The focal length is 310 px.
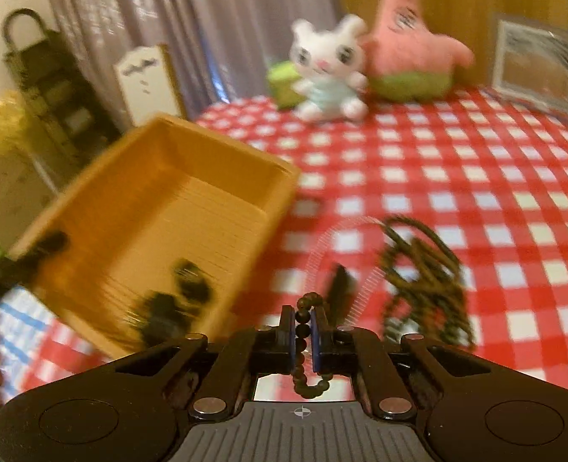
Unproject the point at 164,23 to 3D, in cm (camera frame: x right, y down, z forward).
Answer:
(-66.0, -111.6, 136.5)

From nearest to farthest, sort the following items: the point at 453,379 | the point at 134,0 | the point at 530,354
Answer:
the point at 453,379, the point at 530,354, the point at 134,0

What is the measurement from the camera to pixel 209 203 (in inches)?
15.83

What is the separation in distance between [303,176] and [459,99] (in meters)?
0.36

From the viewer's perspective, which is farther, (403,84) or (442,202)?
(403,84)

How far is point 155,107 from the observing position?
146.2 centimetres

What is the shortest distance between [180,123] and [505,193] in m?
0.42

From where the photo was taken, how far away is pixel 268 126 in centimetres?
58.2

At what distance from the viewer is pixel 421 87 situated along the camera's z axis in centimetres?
48.9

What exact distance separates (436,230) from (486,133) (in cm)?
24.7

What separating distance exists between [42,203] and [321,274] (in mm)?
1652

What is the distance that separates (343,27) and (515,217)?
0.40 meters

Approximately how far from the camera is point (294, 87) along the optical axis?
56.5 centimetres

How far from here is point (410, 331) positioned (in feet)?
0.78

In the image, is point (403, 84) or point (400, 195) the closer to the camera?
point (400, 195)

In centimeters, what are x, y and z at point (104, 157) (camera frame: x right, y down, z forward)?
(-21.5, -8.8, 32.9)

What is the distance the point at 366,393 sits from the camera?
0.06 metres

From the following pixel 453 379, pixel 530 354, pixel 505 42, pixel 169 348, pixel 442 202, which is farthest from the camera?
pixel 505 42

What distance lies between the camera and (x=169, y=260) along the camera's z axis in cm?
34.2

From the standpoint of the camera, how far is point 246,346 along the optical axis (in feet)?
0.27

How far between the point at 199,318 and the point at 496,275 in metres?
0.28

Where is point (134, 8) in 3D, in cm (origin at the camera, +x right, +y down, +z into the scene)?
(-87.2, -126.2, 133.1)

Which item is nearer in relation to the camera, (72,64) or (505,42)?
(505,42)
